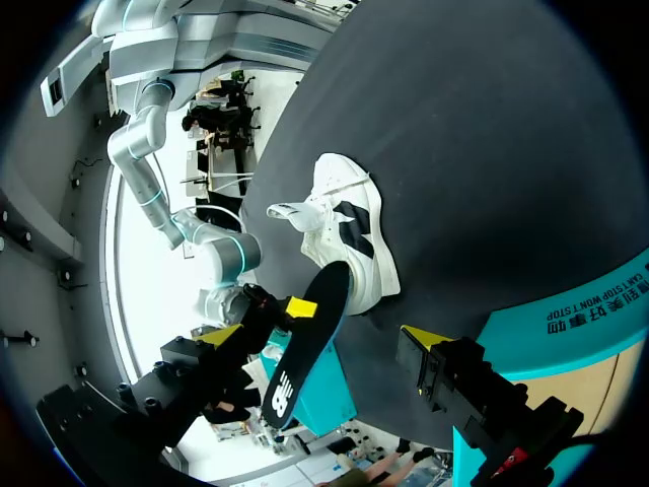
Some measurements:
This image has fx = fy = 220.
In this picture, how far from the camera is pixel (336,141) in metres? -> 0.406 m.
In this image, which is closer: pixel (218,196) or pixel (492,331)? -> Pixel (492,331).
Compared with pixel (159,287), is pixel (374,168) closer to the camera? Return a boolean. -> True
